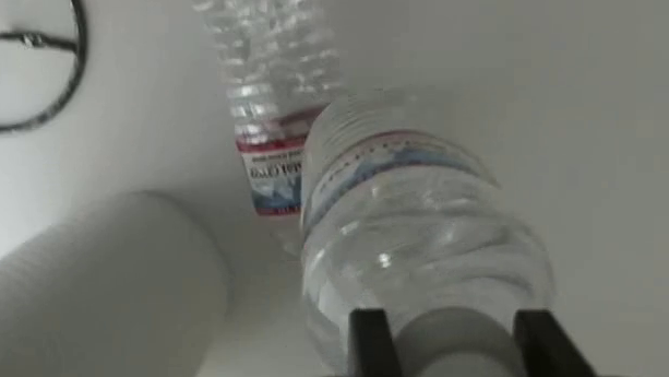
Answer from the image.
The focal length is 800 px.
### Which one is more distant from the lens: the point at (x=585, y=365) or the point at (x=26, y=183)? Answer in a sentence.
The point at (x=26, y=183) is more distant.

### Depth reading at the point at (x=489, y=97)? No need to be exact. Answer in a sentence.
It's roughly 18 in from the lens.

### How far apart are the point at (x=15, y=370) and the point at (x=26, y=183) in real space, point to point? No need to be exact. Answer in a sentence.
The distance is about 10 in.

### Checking: how far is the point at (x=15, y=370) from my camera right now? No need to be exact. Answer in a sentence.
Its depth is about 12 in.

